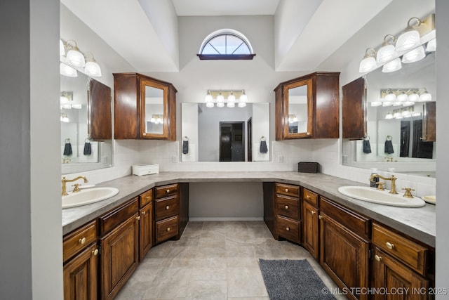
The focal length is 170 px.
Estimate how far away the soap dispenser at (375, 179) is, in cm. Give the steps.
Edge pixels: (376, 168), (373, 187)
True span: about 18.7 cm
Apparent span = sqrt((376 - 373)^2 + (187 - 168)^2) = 19 px
Depth = focal length * true span / apparent span = 170 * 18.7 / 19 = 167.3 cm
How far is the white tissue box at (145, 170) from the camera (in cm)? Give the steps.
Edge pixels: (131, 170), (159, 168)
True span: about 41.0 cm
Apparent span = sqrt((159 - 131)^2 + (170 - 168)^2) = 28 px
Depth = focal length * true span / apparent span = 170 * 41.0 / 28 = 248.9 cm
